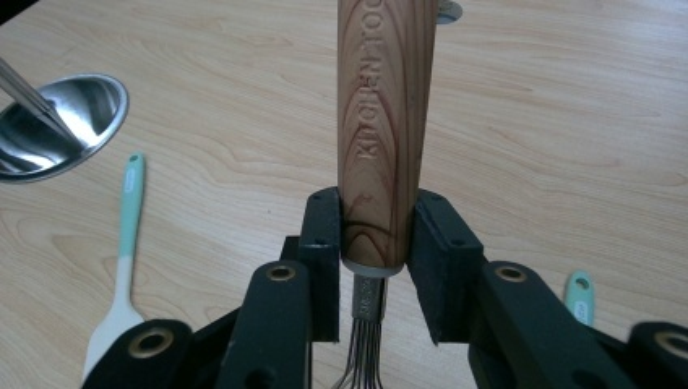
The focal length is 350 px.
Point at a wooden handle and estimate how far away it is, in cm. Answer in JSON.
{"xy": [385, 26], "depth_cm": 7.9}
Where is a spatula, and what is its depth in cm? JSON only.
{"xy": [122, 318], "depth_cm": 23.4}
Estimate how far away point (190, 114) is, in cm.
34.1
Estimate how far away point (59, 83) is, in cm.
38.3
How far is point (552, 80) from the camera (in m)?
0.32
